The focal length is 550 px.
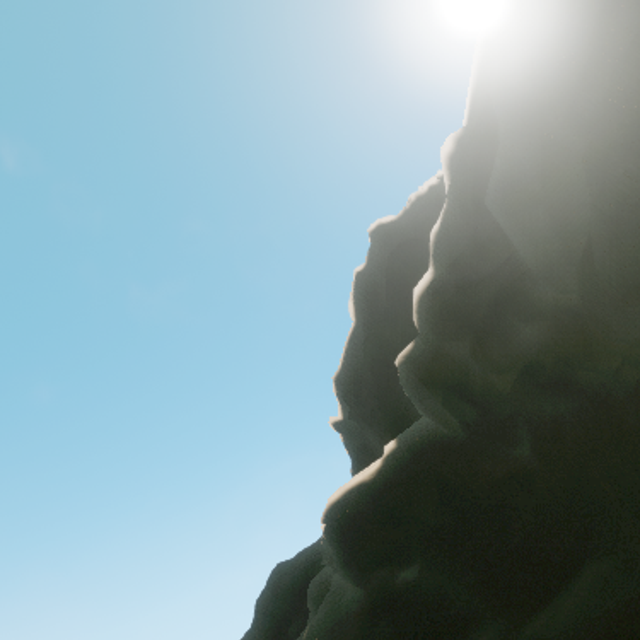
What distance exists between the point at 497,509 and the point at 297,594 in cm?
1769

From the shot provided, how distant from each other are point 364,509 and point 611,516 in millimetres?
4328

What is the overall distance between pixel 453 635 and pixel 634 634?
12.2 feet

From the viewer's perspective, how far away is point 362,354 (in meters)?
46.7

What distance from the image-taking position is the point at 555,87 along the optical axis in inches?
209

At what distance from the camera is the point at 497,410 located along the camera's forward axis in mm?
9630

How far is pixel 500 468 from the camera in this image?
1008 centimetres

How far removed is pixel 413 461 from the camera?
10.6 metres

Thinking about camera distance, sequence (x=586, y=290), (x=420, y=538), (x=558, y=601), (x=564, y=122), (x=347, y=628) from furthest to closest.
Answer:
(x=347, y=628)
(x=420, y=538)
(x=558, y=601)
(x=586, y=290)
(x=564, y=122)

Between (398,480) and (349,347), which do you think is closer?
(398,480)

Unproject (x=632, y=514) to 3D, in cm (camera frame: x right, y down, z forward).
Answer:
(450, 281, 793)

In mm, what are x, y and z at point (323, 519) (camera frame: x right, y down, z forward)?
(71, 4067, 10987)

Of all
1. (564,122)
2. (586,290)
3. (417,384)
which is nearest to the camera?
(564,122)

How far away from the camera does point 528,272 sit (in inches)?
318

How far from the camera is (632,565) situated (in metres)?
7.45

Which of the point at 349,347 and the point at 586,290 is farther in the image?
the point at 349,347

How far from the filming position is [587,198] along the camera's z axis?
6189 millimetres

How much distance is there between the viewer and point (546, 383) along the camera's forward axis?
346 inches

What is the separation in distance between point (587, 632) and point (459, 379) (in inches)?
158

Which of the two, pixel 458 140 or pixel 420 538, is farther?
pixel 420 538

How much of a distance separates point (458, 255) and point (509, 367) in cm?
205

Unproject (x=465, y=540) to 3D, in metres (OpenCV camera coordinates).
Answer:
(2.52, 3.84, 9.48)

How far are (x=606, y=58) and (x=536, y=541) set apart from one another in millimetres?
7606
